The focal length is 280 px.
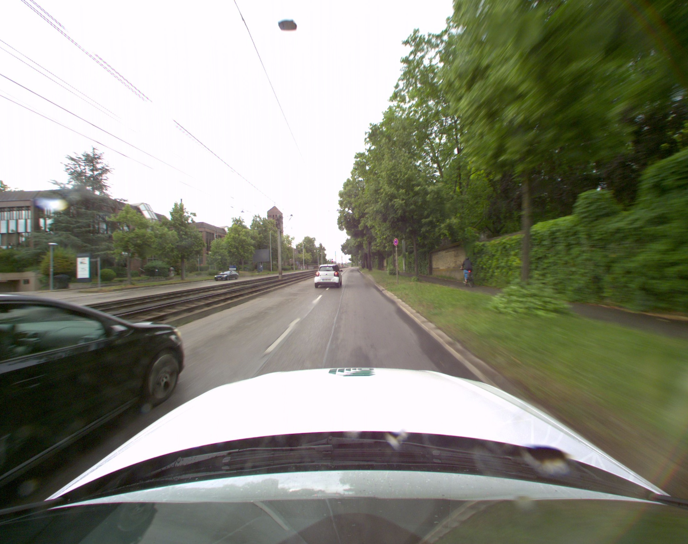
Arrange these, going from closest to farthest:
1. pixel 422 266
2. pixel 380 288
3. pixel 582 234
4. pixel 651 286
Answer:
pixel 651 286, pixel 582 234, pixel 380 288, pixel 422 266

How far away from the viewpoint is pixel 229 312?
9.59m

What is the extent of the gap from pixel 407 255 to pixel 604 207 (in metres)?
28.3

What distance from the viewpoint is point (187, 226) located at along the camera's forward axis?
1422 inches

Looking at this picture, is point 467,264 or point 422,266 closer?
point 467,264

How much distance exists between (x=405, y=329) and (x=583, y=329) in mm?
3200

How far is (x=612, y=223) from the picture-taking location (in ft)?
24.8

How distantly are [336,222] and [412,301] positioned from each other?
26.0 metres

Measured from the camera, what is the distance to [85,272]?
93.4ft

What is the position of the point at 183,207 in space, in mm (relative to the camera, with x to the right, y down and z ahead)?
(-21185, -8376, 36498)

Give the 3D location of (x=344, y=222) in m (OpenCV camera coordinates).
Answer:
(0.00, -6.12, 34.17)

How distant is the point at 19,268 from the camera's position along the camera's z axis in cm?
3245

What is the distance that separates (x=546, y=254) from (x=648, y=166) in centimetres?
389

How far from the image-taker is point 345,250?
223ft

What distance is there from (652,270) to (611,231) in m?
1.96

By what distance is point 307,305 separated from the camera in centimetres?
1080

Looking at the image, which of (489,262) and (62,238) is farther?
(62,238)

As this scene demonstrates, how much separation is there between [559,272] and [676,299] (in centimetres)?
375

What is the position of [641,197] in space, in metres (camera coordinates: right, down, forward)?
(7.76, -1.92, 7.05)

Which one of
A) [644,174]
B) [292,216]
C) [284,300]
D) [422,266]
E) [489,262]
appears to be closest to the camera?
[644,174]

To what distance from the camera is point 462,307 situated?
25.2 feet

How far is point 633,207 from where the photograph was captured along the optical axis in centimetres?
724

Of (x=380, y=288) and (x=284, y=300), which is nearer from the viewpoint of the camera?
(x=284, y=300)
